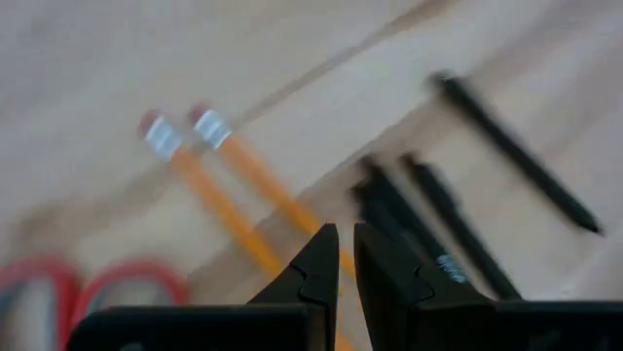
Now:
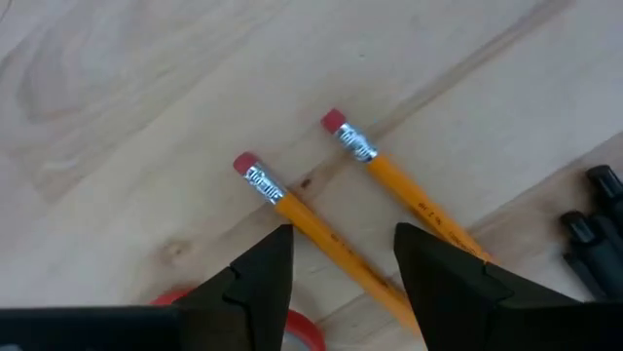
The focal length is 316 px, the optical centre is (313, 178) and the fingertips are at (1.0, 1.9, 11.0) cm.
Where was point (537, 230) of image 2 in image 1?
[339, 199]
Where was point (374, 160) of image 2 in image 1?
[227, 139]
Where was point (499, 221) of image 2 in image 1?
[314, 193]
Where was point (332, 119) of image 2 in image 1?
[197, 109]
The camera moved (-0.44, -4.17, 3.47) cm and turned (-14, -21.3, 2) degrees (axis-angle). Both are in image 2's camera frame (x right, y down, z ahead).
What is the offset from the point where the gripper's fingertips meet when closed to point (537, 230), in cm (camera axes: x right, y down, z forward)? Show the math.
Match in image 1: (339, 199)
Lens distortion: small
With the camera's turn undone = (339, 199) rotated by (14, 21.3, -2) degrees = (469, 115)
Disparity in y = 115 - 230 = -115 px
Pixels from centre = 115 - 178 = -63 px
Depth = (focal length * move down - pixels from centre * move ahead) / disparity = (316 * (-4.17) - (-63) * 3.47) / (-115) = (-1317.72 - (-218.61)) / (-115) = -1099.11 / (-115) = 9.6 cm
Right of the camera = (x - centre x) * depth / focal length = (537 - 313) * 9.6 / 316 = 6.8 cm
Down from the camera = (y - centre y) * depth / focal length = (230 - 178) * 9.6 / 316 = 1.6 cm
From the fingertips = (right, down, depth) - fingertips = (6.8, 1.6, 9.6) - (1.0, 1.9, 11.0) = (5.8, -0.3, -1.4) cm
Would the fingertips close on that exact spot? no
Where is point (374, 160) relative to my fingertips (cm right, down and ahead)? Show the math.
Match in image 1: (227, 139)
Lens distortion: small
With the camera's turn undone = (227, 139) rotated by (14, 21.3, -2) degrees = (343, 59)
Disparity in y = 59 - 160 = -101 px
Pixels from centre = 59 - 178 = -119 px
Depth = (focal length * move down - pixels from centre * move ahead) / disparity = (316 * (-4.17) - (-119) * 3.47) / (-101) = (-1317.72 - (-412.93)) / (-101) = -904.79 / (-101) = 9.0 cm
Right of the camera = (x - centre x) * depth / focal length = (374 - 313) * 9.0 / 316 = 1.7 cm
Down from the camera = (y - centre y) * depth / focal length = (160 - 178) * 9.0 / 316 = -0.5 cm
From the fingertips = (right, down, depth) - fingertips = (1.7, -0.5, 9.0) - (1.0, 1.9, 11.0) = (0.7, -2.4, -2.0) cm
Would the fingertips close on that exact spot? no
